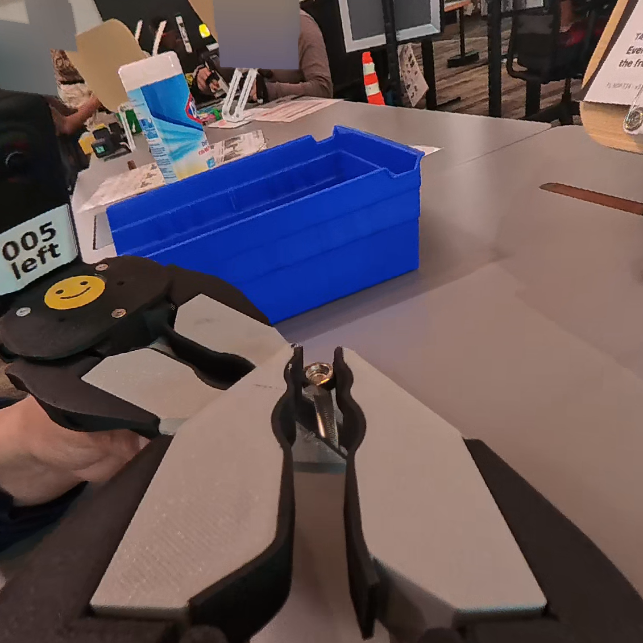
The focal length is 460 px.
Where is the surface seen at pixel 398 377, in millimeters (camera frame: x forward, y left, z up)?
(327, -55, -43)

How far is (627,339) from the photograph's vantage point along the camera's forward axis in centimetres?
30.4

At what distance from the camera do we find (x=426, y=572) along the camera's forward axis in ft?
0.21

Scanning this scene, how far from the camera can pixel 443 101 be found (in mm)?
4555

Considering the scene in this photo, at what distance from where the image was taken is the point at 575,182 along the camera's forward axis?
0.54 m

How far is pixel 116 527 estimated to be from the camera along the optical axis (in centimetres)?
7.0

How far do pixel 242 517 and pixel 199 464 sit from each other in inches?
0.65

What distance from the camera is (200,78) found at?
229.8cm

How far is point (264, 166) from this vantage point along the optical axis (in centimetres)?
56.1

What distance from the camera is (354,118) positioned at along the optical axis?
3.697ft

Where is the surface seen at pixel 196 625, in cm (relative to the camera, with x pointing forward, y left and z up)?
(5.7, 1.7, -4.2)

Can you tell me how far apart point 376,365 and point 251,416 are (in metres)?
0.25

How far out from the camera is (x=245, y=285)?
0.40 meters

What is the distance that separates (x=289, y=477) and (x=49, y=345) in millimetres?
138

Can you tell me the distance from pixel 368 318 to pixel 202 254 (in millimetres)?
146

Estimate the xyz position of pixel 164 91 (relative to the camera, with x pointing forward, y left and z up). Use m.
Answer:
(0.683, 0.215, 0.303)
